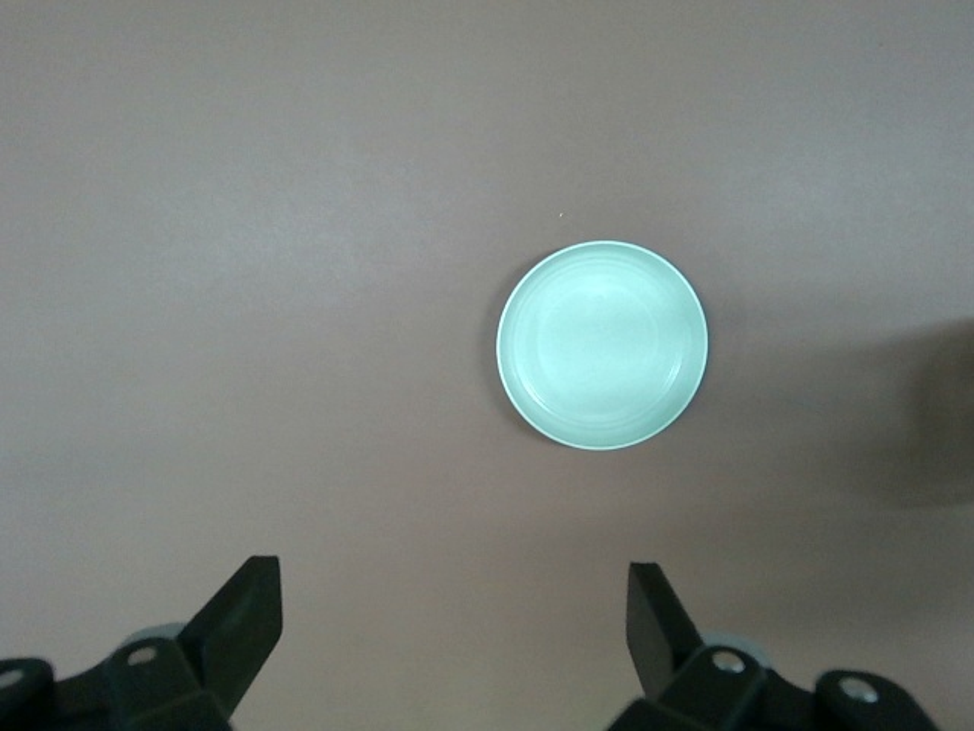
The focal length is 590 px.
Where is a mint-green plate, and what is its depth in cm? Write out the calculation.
Position in the image: (603, 323)
Edge pixels: (496, 344), (706, 344)
Size in the image = 706 - 496 = 210 px
Physical size ~ 18.3 cm
Depth = focal length * physical size / size in the image = 590 * 18.3 / 210 = 51.4 cm
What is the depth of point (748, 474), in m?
0.545
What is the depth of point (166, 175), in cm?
52.6
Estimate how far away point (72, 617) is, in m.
0.596
